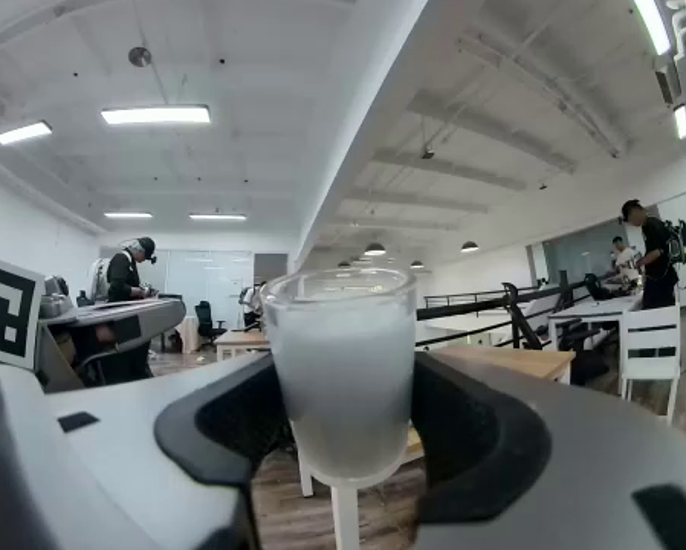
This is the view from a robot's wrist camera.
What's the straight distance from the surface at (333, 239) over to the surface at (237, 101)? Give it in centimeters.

Approximately 517.2 cm.

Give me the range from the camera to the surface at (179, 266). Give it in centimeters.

It's roughly 512.3 cm from the lens.

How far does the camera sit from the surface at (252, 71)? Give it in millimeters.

That's 1958 mm.

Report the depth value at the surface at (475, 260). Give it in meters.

Estimated at 6.739 m.

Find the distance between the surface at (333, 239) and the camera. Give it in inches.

Looks like 288.2 in.

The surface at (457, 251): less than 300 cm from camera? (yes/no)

No

